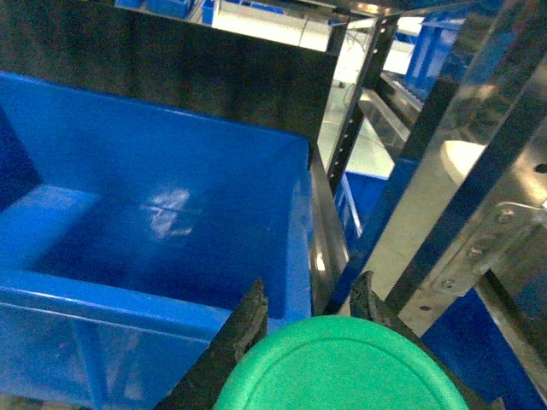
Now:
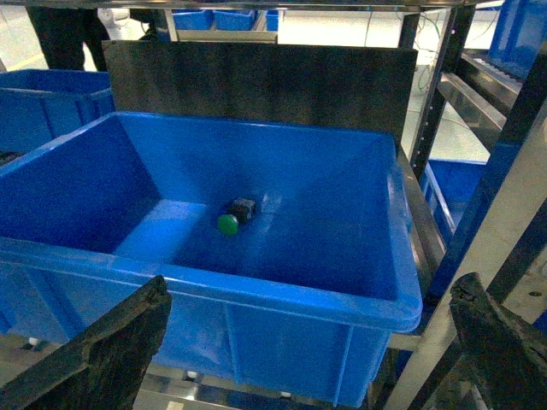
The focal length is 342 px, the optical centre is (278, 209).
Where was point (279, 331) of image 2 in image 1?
[144, 351]
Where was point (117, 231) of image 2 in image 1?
out of view
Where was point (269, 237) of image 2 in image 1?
[167, 237]
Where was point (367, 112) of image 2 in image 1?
[284, 112]
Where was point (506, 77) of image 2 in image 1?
[417, 101]
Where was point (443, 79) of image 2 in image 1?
[364, 96]
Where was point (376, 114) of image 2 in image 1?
[292, 116]
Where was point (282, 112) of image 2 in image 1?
[193, 99]
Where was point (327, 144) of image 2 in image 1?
[239, 141]
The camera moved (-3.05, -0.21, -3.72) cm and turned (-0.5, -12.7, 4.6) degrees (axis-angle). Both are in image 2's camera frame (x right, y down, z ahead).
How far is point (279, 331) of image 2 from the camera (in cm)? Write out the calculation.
Match in image 1: (144, 351)
Lens distortion: small
With the camera's turn undone = (144, 351) rotated by (0.5, 12.7, -4.6) degrees = (237, 347)
Parallax in x = 237 - 279 = -42 px
Pixels from centre = 237 - 278 = -41 px
Depth = (focal length × move right - pixels from centre × move ahead) / parallax = (342 × (-3.05) - (-41) × (-3.72)) / (-42) = (-1043.1 - 152.52) / (-42) = -1195.62 / (-42) = 28.5 cm
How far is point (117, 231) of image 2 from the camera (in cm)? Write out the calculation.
Match in image 1: out of view, so can't triangulate
Depth ≈ 57.1 cm
